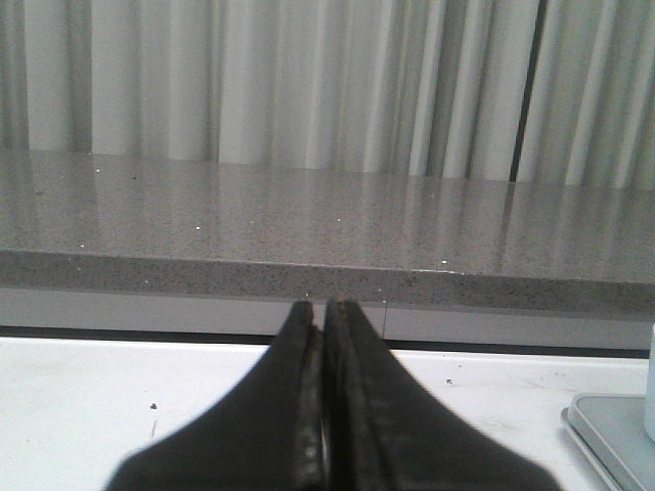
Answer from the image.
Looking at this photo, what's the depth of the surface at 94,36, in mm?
Depth: 1034 millimeters.
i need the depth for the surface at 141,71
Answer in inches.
43 inches.
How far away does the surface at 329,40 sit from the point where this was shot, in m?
About 1.08 meters.
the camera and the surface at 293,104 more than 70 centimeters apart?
yes
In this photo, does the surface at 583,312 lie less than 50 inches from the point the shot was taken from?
yes
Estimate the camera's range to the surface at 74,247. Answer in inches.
21 inches.
